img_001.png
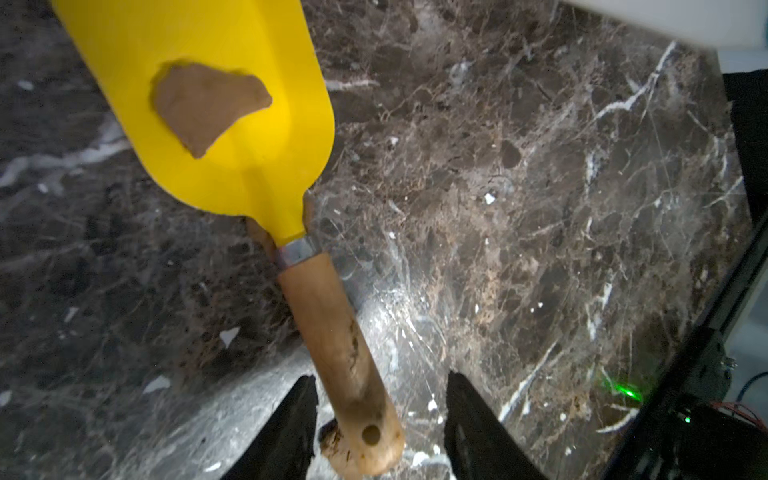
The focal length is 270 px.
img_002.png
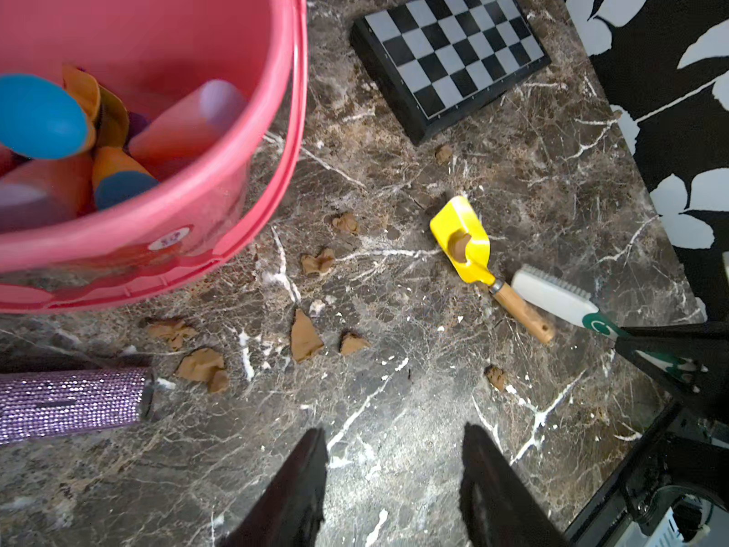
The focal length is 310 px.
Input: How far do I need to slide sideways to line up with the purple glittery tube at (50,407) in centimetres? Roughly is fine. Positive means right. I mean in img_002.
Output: -21
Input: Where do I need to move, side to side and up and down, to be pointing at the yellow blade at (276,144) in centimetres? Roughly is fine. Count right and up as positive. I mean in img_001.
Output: -4, +7
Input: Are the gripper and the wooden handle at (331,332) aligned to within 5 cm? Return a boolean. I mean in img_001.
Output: true
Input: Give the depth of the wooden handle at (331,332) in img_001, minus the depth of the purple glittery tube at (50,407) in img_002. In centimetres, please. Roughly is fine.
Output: -9
